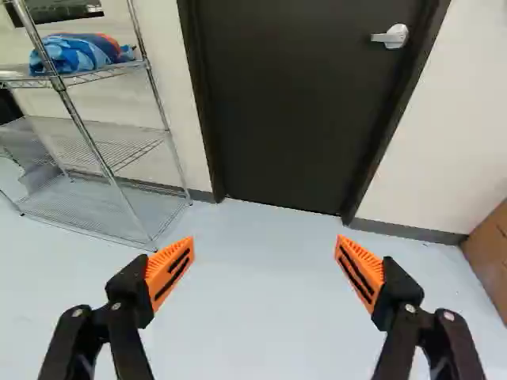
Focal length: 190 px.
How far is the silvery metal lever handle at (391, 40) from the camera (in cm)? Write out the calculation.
Real size ≈ 7.2 cm
Edges: (387, 30), (395, 48)
Size in pixels = √((395 - 387)² + (48 - 30)²) = 20 px
Depth = focal length · real size / size in pixels = 190 · 7.2 / 20 = 68.4 cm
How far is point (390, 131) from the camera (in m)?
0.846
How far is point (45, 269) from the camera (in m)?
1.005
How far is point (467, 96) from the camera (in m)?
0.706
